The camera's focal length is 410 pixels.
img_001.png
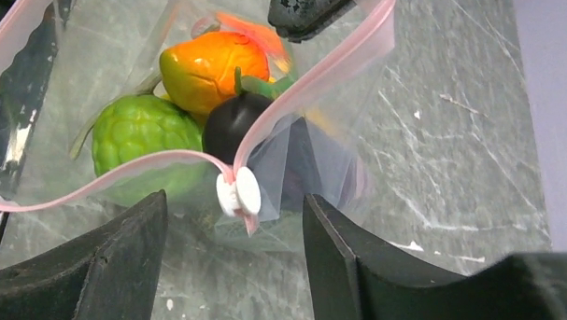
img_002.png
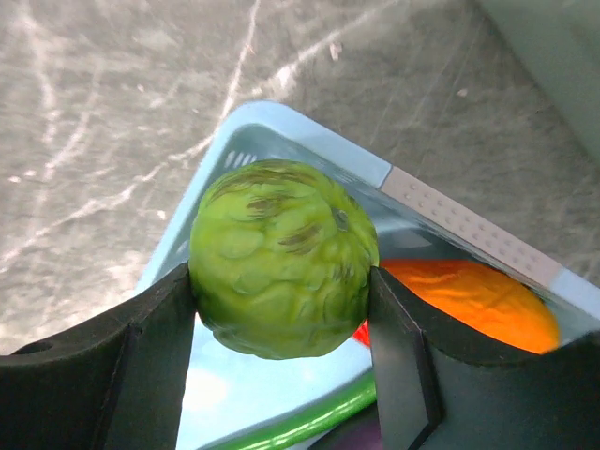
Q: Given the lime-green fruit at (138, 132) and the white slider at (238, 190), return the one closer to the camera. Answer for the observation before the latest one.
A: The white slider
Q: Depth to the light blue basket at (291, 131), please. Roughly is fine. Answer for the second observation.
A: 16 centimetres
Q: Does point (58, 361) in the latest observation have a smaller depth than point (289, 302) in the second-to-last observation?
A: Yep
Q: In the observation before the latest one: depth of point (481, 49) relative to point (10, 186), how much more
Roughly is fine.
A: 40 centimetres
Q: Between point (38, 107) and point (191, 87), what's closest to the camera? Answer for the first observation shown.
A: Point (191, 87)
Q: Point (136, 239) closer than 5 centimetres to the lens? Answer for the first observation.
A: Nope
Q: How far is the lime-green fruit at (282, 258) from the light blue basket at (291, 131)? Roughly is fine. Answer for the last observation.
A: 6 centimetres
